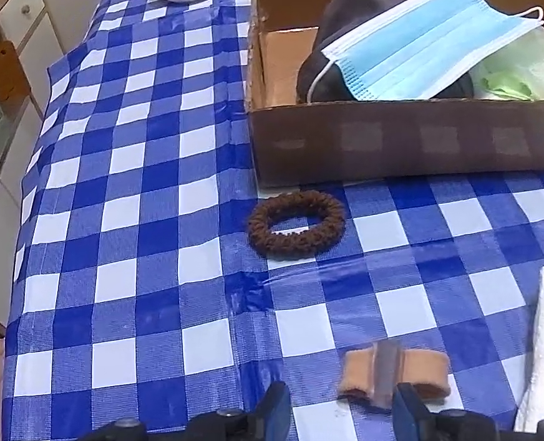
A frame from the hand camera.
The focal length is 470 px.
The camera sees the brown hair scrunchie @ <295, 223> at a depth of 0.283 m.
The camera sees the blue face mask @ <417, 47> at a depth of 0.307 m.
The camera sees the spot at pixel <35, 235> at a depth of 0.305 m.
